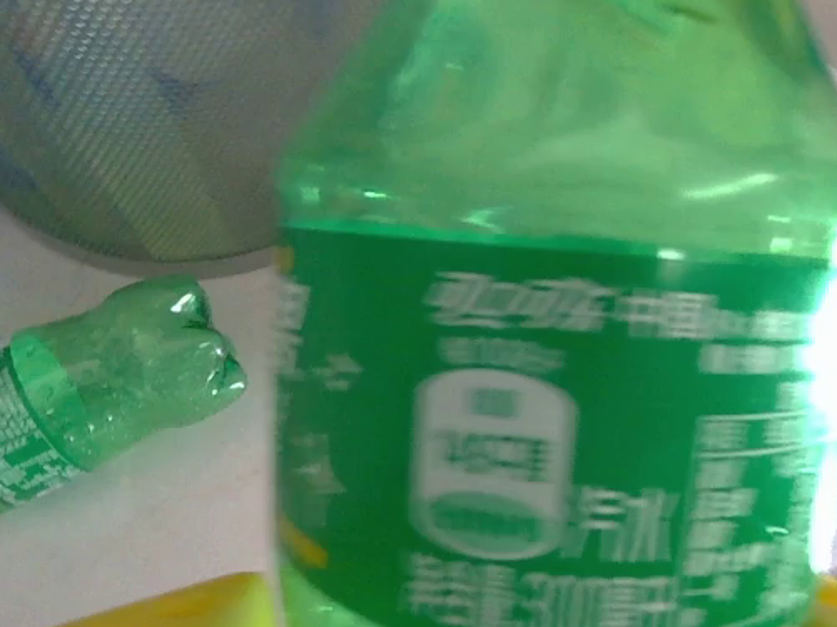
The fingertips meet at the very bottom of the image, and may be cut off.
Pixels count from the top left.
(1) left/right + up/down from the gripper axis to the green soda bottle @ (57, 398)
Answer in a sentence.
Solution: The in-plane displacement from the gripper axis to the green soda bottle @ (57, 398) amounts to 16.2 centimetres left and 4.3 centimetres down.
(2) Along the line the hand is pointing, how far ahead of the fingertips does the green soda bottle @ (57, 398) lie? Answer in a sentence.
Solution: Along the tool axis, the green soda bottle @ (57, 398) sits beyond the tool tip by 13.7 centimetres.
